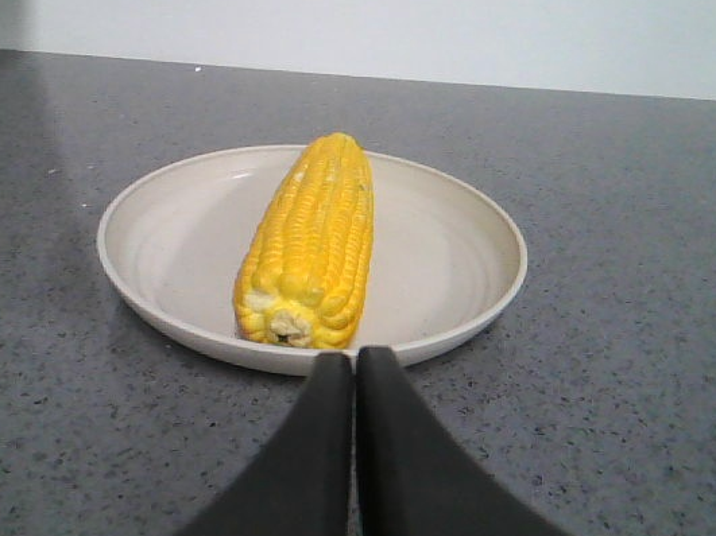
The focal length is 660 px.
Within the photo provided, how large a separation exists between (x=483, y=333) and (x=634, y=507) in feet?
0.304

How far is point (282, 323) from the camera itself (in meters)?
0.244

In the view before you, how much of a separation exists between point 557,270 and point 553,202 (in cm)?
8.3

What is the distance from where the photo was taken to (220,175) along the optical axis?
0.378 metres

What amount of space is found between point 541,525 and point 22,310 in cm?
26.6

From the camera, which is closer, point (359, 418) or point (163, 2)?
point (359, 418)

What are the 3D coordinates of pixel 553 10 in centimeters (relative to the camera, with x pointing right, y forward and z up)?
(17.9, 59.9, 23.6)

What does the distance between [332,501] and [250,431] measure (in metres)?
0.170

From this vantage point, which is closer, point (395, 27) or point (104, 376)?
point (104, 376)

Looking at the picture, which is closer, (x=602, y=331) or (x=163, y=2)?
(x=602, y=331)

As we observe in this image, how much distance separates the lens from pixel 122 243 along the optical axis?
1.000 ft

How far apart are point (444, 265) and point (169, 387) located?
0.484ft

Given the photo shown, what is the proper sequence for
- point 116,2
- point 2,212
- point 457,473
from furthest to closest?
point 116,2
point 2,212
point 457,473

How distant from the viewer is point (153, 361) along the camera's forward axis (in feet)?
0.863

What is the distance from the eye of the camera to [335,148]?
0.339 meters

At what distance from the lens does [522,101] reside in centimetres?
60.6

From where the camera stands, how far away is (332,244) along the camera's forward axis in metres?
0.264

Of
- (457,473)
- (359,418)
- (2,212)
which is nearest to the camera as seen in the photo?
(457,473)

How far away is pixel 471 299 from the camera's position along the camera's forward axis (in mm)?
308

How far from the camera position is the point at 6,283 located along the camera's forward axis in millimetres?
297

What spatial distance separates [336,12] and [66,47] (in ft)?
0.832

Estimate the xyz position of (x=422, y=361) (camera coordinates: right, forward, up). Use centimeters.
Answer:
(2.5, 25.7, -3.6)

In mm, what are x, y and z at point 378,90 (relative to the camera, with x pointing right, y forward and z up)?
(19, 601, 163)
